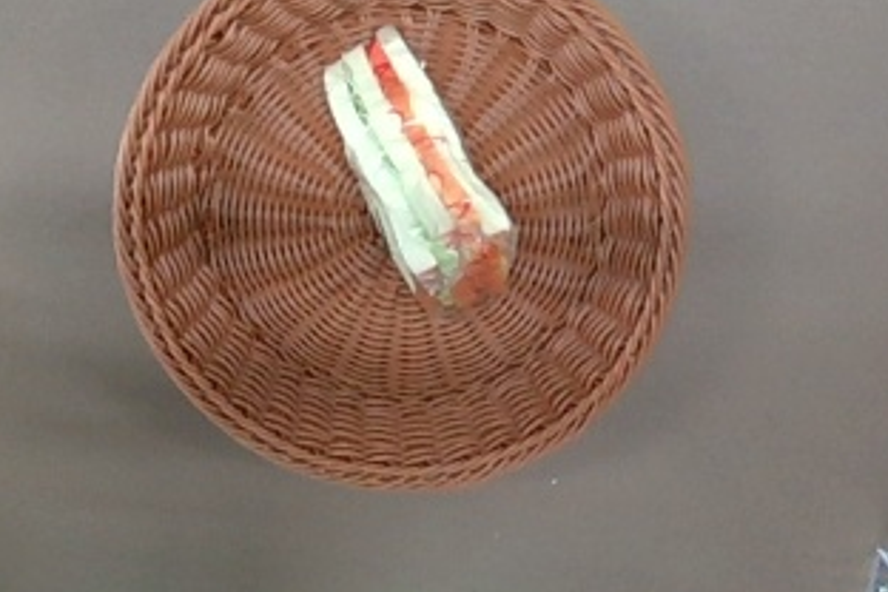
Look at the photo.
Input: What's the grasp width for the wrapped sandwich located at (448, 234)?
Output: 5.0 centimetres
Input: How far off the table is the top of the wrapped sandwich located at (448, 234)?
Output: 13.5 centimetres
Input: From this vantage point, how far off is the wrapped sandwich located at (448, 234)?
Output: 49.1 centimetres
